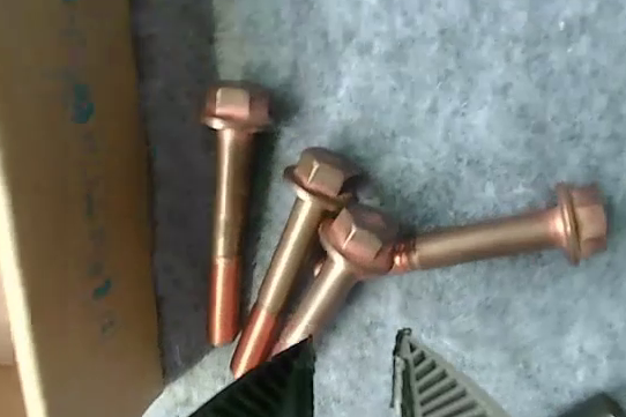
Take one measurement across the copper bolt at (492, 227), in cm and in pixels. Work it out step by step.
Physical size ~ 4.1 cm
Edges: (431, 231), (605, 222)
Size in the image = sqrt((605 - 431)**2 + (231 - 222)**2) = 174 px
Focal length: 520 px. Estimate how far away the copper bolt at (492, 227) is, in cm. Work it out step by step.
Distance from the camera = focal length * physical size / size in the image = 520 * 4.1 / 174 = 12.3 cm
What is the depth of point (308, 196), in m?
0.127
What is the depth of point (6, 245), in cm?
10.7
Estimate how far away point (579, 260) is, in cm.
12.6
